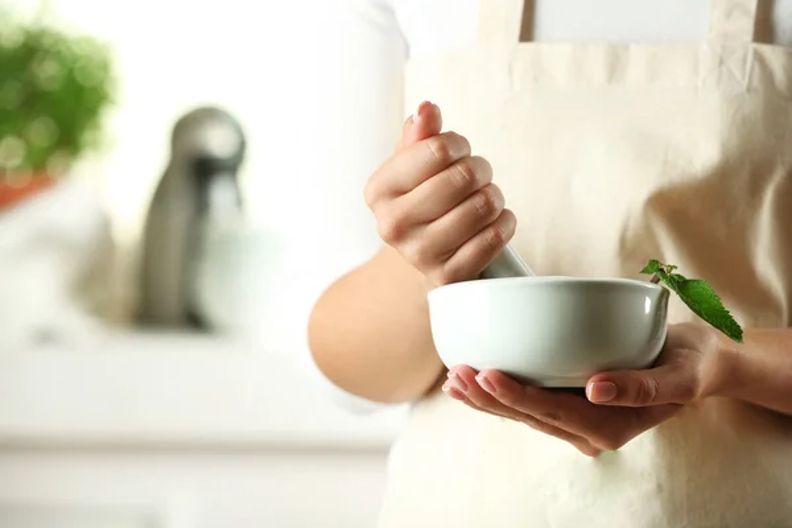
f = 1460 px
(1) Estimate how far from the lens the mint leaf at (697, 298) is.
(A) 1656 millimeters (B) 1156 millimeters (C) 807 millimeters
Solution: (C)
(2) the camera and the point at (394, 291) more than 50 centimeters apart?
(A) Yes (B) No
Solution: (A)
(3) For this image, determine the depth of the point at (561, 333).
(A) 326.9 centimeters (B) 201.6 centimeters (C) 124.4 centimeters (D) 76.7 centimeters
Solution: (D)
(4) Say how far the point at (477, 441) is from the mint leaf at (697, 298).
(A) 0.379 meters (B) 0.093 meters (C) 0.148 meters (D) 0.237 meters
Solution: (D)
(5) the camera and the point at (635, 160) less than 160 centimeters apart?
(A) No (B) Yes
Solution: (B)
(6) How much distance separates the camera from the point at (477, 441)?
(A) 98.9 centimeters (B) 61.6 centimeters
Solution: (A)
